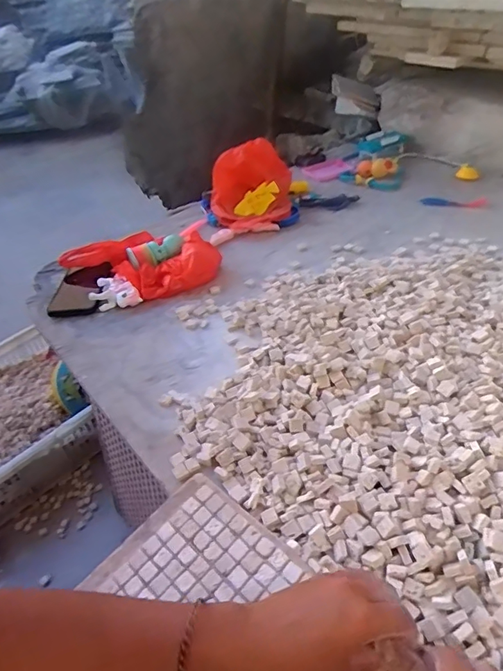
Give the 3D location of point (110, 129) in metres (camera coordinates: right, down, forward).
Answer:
(-0.655, -0.952, 2.225)

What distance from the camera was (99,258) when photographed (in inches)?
33.77

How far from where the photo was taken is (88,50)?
2.260 meters

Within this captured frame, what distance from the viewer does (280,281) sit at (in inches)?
31.83

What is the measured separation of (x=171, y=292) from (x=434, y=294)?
408 mm

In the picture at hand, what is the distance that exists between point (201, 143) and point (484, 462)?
1385mm

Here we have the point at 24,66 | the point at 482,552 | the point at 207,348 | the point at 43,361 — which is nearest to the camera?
the point at 482,552

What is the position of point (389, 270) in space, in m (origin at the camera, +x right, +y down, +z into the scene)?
(0.220, -0.104, 0.764)

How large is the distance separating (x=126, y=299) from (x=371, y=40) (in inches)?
33.15

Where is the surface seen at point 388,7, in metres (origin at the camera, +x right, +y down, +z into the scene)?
(0.266, -0.638, 0.933)

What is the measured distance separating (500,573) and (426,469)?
110mm

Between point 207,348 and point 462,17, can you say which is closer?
point 207,348

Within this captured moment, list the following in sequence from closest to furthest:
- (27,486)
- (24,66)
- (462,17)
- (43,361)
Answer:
1. (462,17)
2. (27,486)
3. (43,361)
4. (24,66)

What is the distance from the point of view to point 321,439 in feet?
1.731

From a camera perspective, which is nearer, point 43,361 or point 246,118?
point 43,361

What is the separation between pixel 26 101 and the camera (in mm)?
2315

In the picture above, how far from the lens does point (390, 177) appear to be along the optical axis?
107.0 cm

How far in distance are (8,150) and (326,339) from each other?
215.4 centimetres

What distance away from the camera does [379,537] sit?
0.429 m

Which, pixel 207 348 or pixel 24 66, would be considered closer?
pixel 207 348

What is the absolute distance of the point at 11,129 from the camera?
2282mm

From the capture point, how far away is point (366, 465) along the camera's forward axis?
483 mm

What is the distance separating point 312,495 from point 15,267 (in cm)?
166.7
